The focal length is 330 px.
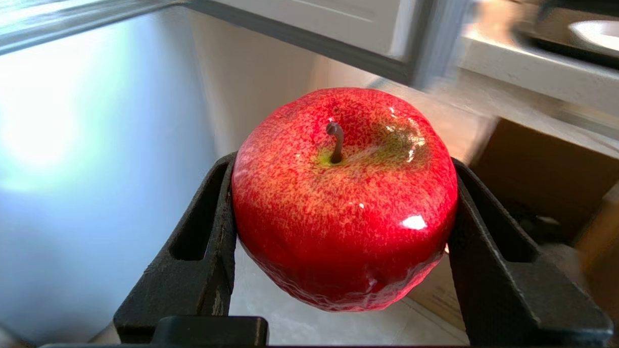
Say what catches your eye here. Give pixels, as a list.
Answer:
- red apple [344,202]

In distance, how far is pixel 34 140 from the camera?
580 mm

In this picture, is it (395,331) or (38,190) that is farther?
(395,331)

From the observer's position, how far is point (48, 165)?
0.617 m

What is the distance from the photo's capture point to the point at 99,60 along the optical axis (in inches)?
23.79

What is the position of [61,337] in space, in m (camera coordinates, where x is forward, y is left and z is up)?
(0.803, 0.614, -0.406)

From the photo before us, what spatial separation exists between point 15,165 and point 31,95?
133 millimetres

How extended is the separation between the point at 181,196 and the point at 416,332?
79.1 cm

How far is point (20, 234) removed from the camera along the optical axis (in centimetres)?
63.3

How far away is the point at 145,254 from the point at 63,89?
50.6 cm

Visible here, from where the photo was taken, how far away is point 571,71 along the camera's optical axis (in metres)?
0.377

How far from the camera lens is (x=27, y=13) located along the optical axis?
1.645 ft

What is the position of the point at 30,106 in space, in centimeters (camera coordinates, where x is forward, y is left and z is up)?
(55.4, 47.8, 11.6)

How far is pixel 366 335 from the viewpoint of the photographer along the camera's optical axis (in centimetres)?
94.8

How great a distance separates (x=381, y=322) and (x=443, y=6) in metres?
0.896

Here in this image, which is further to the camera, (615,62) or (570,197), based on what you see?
(570,197)

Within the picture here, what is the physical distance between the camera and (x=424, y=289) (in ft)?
3.053

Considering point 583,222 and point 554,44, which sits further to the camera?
point 583,222
